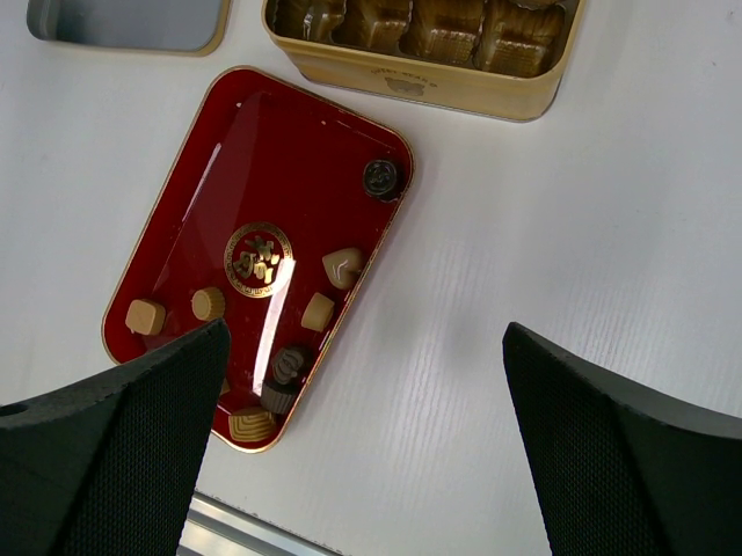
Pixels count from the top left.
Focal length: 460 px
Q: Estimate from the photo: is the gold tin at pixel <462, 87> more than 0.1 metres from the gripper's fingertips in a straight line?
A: Yes.
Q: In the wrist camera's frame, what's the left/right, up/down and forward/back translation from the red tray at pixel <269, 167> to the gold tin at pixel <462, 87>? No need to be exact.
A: 0.13 metres to the right, 0.03 metres up, 0.07 metres back.
